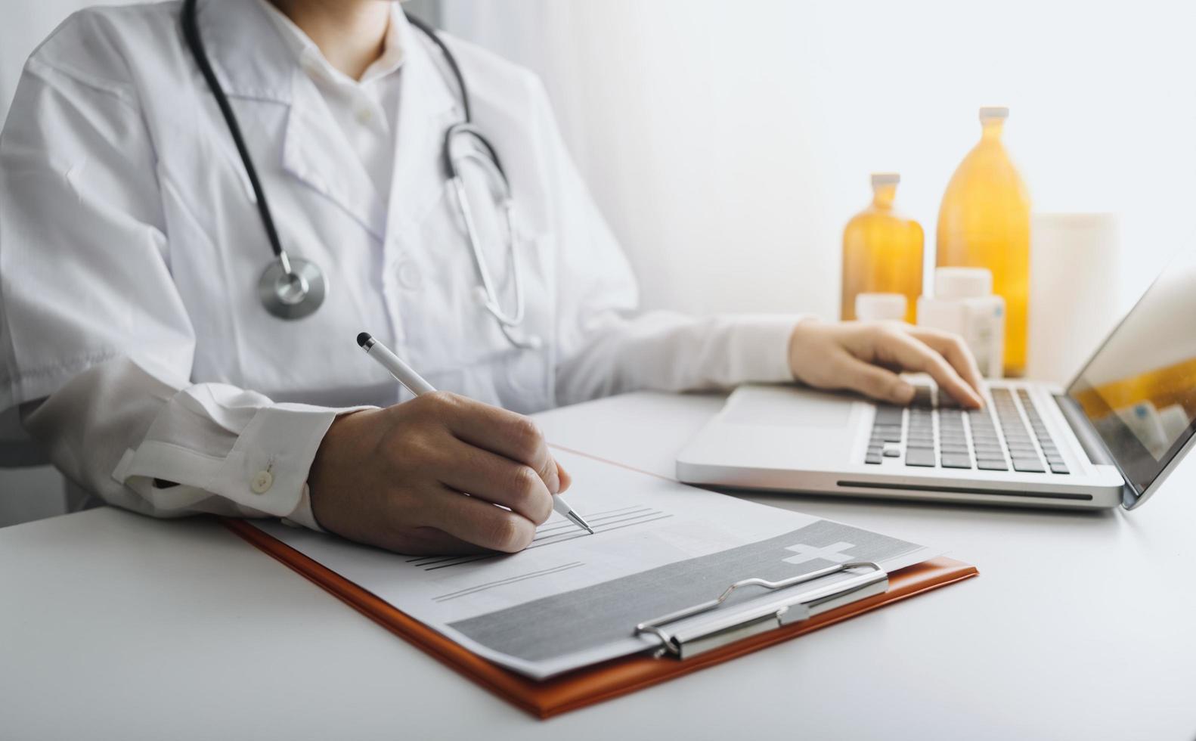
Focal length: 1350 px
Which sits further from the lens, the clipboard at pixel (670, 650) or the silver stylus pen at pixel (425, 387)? The silver stylus pen.
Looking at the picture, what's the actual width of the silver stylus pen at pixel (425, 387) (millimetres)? 9mm.
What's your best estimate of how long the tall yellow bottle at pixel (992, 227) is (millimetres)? 202mm.
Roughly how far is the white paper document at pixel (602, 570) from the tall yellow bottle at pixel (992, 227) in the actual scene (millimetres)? 564mm.
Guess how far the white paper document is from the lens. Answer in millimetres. 593mm.
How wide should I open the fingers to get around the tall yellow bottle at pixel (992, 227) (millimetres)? 68mm.
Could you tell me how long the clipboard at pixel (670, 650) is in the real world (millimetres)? 293mm.
